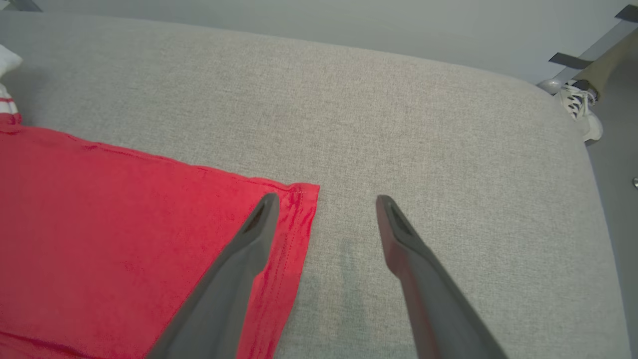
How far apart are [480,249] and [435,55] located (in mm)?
397

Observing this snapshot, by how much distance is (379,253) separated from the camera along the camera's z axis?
19.1 cm

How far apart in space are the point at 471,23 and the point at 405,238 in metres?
0.464

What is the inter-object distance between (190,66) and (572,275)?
0.413 metres

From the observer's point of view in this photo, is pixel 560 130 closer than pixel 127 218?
No

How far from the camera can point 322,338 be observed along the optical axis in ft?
0.554

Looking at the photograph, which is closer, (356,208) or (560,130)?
(356,208)

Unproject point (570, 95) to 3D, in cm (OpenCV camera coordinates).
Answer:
(57.6, -19.1, 52.7)

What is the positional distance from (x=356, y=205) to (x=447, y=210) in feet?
0.260

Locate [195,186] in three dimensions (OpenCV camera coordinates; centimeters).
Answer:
(-9.9, 0.6, 19.9)

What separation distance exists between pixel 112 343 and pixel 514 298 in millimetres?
297

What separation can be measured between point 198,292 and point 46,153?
25.6 centimetres

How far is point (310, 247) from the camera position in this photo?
18.9 centimetres

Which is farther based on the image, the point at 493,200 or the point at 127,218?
the point at 493,200

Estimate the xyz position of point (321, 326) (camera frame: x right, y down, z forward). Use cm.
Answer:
(0.3, 10.4, 17.1)

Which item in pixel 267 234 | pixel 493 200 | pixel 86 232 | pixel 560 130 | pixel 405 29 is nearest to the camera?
pixel 267 234

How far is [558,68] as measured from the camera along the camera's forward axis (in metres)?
0.417

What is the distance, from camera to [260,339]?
6.43 inches

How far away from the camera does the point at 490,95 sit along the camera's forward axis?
273 mm

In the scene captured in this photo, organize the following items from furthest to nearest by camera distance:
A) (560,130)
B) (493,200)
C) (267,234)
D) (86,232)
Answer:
(560,130), (493,200), (86,232), (267,234)

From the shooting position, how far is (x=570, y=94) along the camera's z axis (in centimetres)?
53.3

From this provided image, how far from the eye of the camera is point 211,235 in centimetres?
18.6

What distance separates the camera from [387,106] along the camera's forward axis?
0.816 ft
